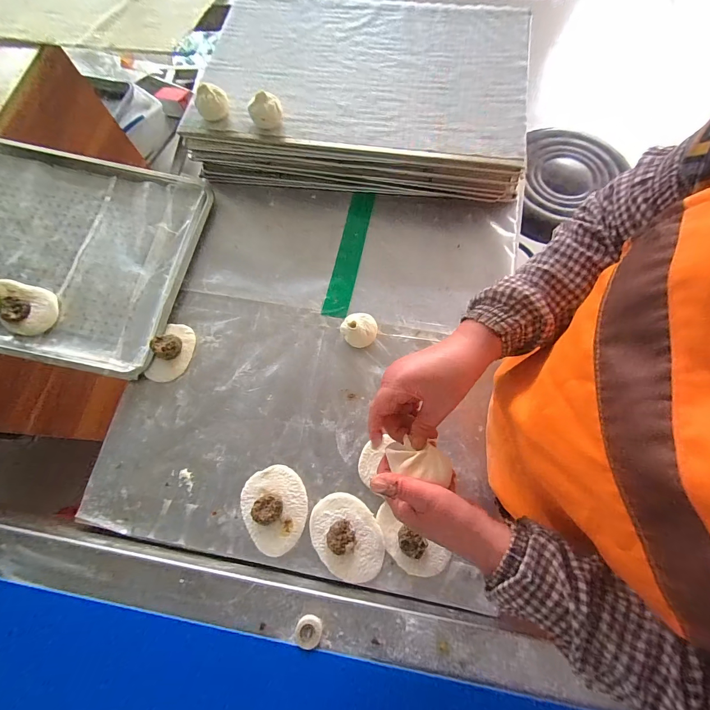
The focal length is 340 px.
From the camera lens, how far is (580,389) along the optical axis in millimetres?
224

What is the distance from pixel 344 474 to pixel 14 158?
866 mm

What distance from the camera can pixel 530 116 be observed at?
2.014 m

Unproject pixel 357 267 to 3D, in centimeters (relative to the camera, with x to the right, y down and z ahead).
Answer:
(0.5, -15.7, 61.7)

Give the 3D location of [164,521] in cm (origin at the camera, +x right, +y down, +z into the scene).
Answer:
(-27.7, 24.1, 49.6)

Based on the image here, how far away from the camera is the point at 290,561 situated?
47.3cm

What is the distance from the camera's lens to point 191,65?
169.6 centimetres

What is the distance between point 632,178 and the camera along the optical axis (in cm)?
28.8

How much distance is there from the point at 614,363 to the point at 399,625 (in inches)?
15.37

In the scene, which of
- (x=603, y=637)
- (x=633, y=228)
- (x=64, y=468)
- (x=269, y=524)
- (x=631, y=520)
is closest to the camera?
(x=631, y=520)

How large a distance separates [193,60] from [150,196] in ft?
5.383

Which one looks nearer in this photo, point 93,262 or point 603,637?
point 603,637

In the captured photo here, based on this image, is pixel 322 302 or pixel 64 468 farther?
pixel 64 468

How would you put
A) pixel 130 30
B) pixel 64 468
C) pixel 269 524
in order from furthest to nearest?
pixel 64 468, pixel 130 30, pixel 269 524

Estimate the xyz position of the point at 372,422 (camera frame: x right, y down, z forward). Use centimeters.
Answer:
(1.7, 6.5, 33.1)

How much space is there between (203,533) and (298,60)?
84.2 cm

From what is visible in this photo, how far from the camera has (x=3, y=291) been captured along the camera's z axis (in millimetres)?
587

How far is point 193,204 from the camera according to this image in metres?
0.664

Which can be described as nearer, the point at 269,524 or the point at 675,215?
the point at 675,215

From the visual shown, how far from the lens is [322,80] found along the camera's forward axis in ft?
2.086

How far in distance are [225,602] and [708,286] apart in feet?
1.784

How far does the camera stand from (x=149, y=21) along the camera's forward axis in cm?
78.2

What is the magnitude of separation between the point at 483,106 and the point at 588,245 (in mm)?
453
